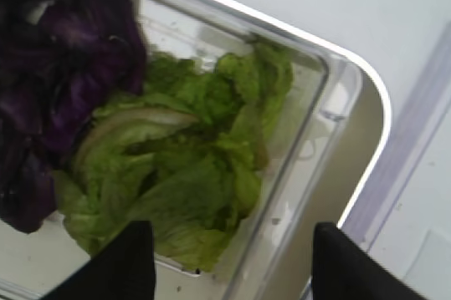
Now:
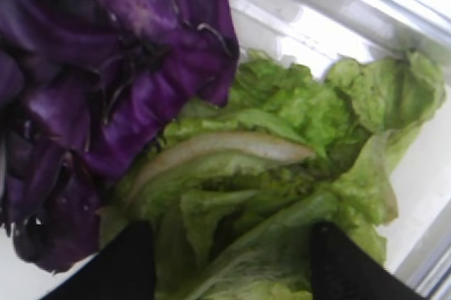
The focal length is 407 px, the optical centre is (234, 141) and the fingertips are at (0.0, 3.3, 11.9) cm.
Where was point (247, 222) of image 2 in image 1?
[161, 178]
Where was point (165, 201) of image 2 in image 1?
[102, 167]
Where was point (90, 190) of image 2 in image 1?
[45, 161]
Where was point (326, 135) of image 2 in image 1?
[219, 111]
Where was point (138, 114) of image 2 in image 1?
[75, 104]
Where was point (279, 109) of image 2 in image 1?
[176, 92]
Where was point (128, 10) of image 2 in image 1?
[63, 32]
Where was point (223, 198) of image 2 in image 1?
[139, 158]
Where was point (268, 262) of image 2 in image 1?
[174, 208]
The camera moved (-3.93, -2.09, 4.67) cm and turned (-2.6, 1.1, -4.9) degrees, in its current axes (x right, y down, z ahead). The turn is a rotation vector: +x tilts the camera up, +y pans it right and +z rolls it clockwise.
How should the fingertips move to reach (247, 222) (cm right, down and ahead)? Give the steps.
Same point in image 1: (161, 178)
Lens distortion: small
With the camera's turn undone = (161, 178) rotated by (2.6, -1.1, 4.9) degrees = (151, 153)
Shift in x = 151 - 247 = -96 px
Pixels from centre = 151 - 234 = -83 px
Depth = (focal length × move right - pixels from centre × move ahead) / shift = (407 × (-3.93) - (-83) × 4.67) / (-96) = (-1599.51 - (-387.61)) / (-96) = -1211.9 / (-96) = 12.6 cm
Right of the camera = (x - centre x) × depth / focal length = (247 - 234) × 12.6 / 407 = 0.4 cm
Down from the camera = (y - centre y) × depth / focal length = (222 - 141) × 12.6 / 407 = 2.5 cm
Offset = (right, down, depth) - fingertips = (0.4, 2.5, 12.6) - (0.0, 3.3, 11.9) = (0.4, -0.8, 0.7) cm
Would the fingertips close on that exact spot? maybe
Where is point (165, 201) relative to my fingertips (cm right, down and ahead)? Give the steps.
Same point in image 1: (102, 167)
Lens distortion: small
With the camera's turn undone = (102, 167) rotated by (2.6, -1.1, 4.9) degrees = (93, 137)
Shift in x = 93 - 165 = -72 px
Pixels from centre = 93 - 234 = -141 px
Depth = (focal length × move right - pixels from centre × move ahead) / shift = (407 × (-3.93) - (-141) × 4.67) / (-72) = (-1599.51 - (-658.47)) / (-72) = -941.04 / (-72) = 13.1 cm
Right of the camera = (x - centre x) × depth / focal length = (165 - 234) × 13.1 / 407 = -2.2 cm
Down from the camera = (y - centre y) × depth / focal length = (201 - 141) × 13.1 / 407 = 1.9 cm
Offset = (right, down, depth) - fingertips = (-2.2, 1.9, 13.1) - (0.0, 3.3, 11.9) = (-2.2, -1.4, 1.2) cm
Would the fingertips close on that exact spot? no
